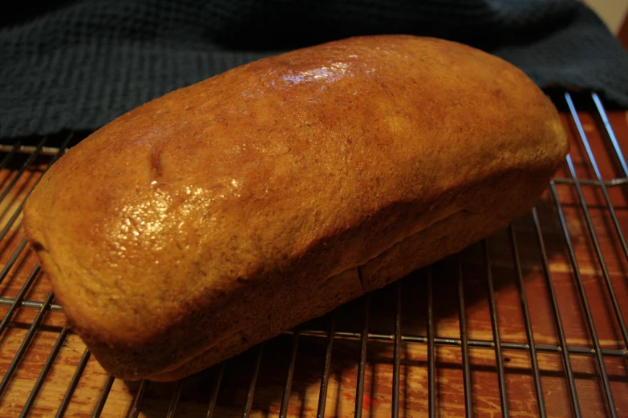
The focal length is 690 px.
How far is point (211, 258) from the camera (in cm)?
24.7
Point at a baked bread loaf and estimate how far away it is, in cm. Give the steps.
Location: (285, 195)
Opposite edges: (52, 279), (549, 103)
Span in pixels = √((549 − 52)² + (279 − 103)²) = 527 px
Real span ≈ 20.5 cm
Depth = focal length × real span / span in pixels = 690 × 20.5 / 527 = 26.8 cm
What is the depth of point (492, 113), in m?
0.302
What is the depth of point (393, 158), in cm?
27.6
